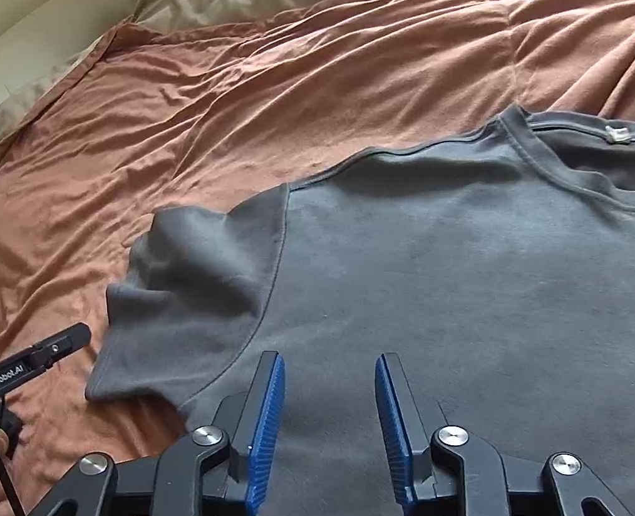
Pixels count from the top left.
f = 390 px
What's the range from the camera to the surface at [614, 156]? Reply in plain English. From the viewpoint of this photo, the surface at [614, 156] is 19.9 centimeters away.
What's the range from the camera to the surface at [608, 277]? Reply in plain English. From the viewpoint of this photo, the surface at [608, 277] is 16.3 centimeters away.
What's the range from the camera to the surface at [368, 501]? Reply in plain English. From the viewpoint of this photo, the surface at [368, 501] is 14.6 centimeters away.
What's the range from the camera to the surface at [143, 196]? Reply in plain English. From the viewpoint of this photo, the surface at [143, 196] is 39.1 centimeters away.
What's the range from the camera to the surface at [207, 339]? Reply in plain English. From the viewpoint of this photo, the surface at [207, 339] is 23.7 centimeters away.
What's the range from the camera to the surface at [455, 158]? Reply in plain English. From the viewpoint of this photo, the surface at [455, 158] is 24.2 centimeters away.
